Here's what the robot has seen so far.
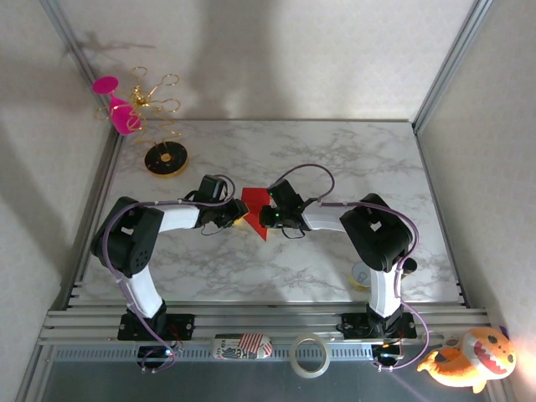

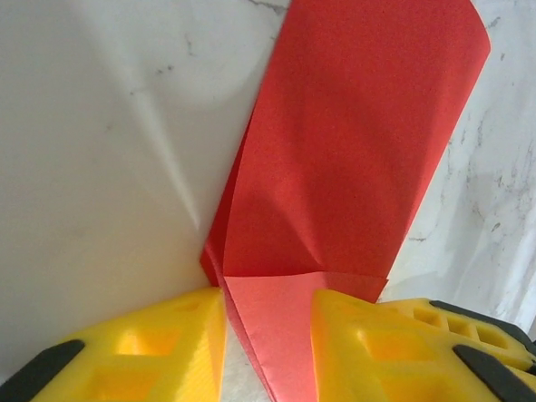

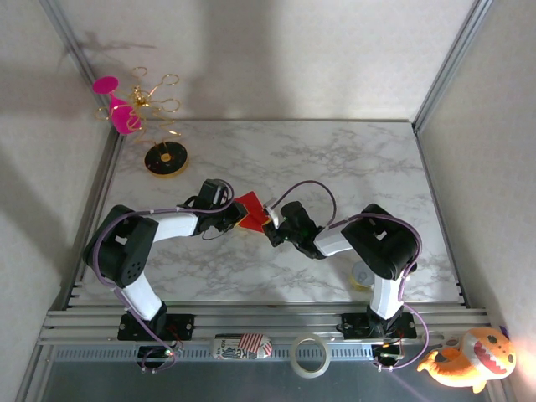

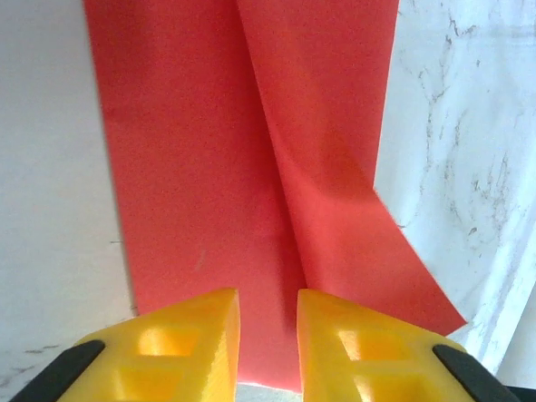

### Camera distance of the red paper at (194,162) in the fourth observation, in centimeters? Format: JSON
{"result_cm": 8.8}

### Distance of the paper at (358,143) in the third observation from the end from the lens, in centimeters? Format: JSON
{"result_cm": 11.0}

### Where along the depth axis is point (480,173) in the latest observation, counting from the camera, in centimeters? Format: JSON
{"result_cm": 23.2}

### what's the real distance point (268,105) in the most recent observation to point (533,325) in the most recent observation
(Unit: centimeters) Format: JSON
{"result_cm": 68.2}

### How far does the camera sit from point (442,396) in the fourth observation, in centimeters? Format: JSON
{"result_cm": 5.1}

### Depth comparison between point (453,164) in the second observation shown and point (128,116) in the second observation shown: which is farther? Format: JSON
{"result": "point (453,164) in the second observation shown"}

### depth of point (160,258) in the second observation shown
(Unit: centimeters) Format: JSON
{"result_cm": 7.7}

